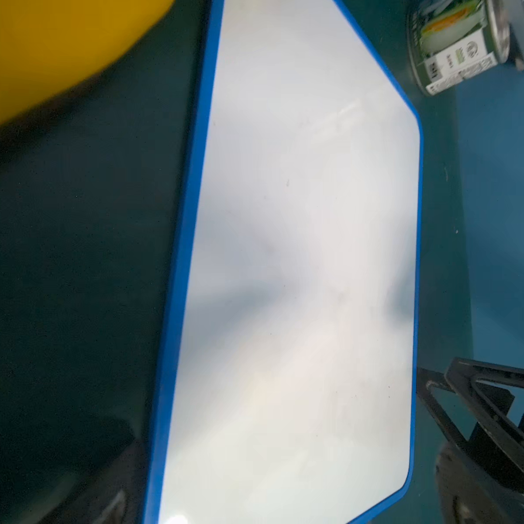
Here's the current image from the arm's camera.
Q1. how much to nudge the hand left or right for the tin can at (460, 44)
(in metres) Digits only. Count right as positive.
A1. +0.138

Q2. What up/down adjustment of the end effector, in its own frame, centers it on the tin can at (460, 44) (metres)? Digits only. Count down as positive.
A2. -0.137

